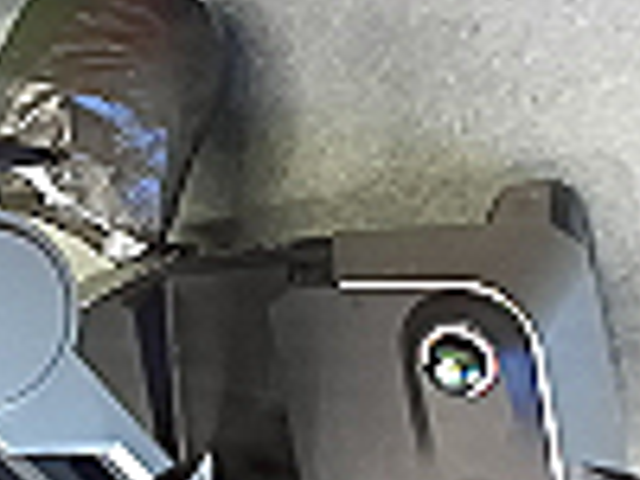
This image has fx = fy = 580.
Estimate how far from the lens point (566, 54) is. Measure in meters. 0.571 m
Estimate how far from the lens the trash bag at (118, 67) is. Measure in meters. 0.619 m
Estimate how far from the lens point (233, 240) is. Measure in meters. 0.867 m
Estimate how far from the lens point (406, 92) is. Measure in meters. 0.664 m
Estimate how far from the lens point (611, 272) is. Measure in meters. 0.606 m
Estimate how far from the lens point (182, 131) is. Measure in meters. 0.668 m
